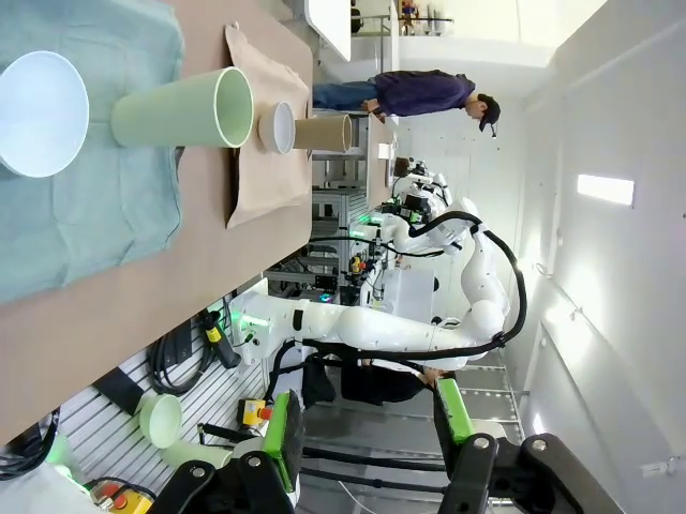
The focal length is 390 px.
I'm wondering how far the green cup located at (x=181, y=106) is from the surface at (x=80, y=214).
(A) 32.7cm
(B) 60.1cm
(C) 17.7cm
Answer: C
What's the 3D distance the surface at (x=198, y=116) to the surface at (x=321, y=130)?
(A) 36.7cm
(B) 56.3cm
(C) 86.3cm
Answer: B
What's the depth to the green cup located at (x=181, y=106)?
(A) 35.0cm
(B) 65.0cm
Answer: A
Determine whether the surface at (x=424, y=28) or the surface at (x=321, y=130) is closer to the camera.
(A) the surface at (x=424, y=28)
(B) the surface at (x=321, y=130)
Answer: B
From the camera's point of view, is the surface at (x=80, y=214) more than 60cm away?
(A) No
(B) Yes
Answer: A
Checking: how far is the surface at (x=501, y=18) from my camera right now?
(A) 180.0cm
(B) 90.9cm
(C) 356.4cm
Answer: C
Depth reading at the surface at (x=198, y=116)?
(A) 35.1cm
(B) 54.0cm
Answer: A
Estimate how far from the lens the surface at (x=8, y=358) is.
(A) 30.0cm
(B) 18.2cm
Answer: A
